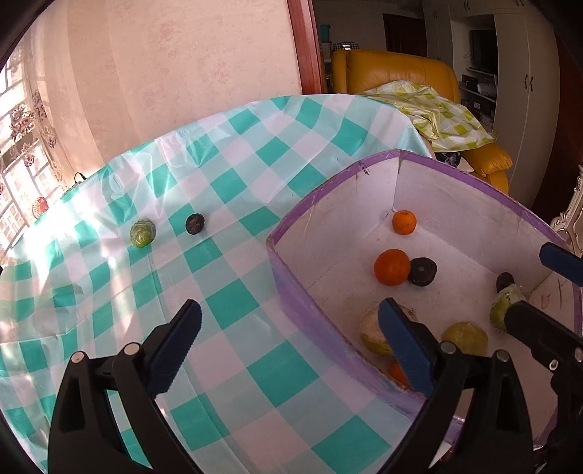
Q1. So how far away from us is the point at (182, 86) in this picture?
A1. 62.4 centimetres

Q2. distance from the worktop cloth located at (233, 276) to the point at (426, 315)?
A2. 25.7 centimetres

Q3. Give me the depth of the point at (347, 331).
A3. 22.5 centimetres

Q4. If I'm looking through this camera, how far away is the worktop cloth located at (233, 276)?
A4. 30.3 centimetres

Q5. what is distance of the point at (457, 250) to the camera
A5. 27.2 centimetres

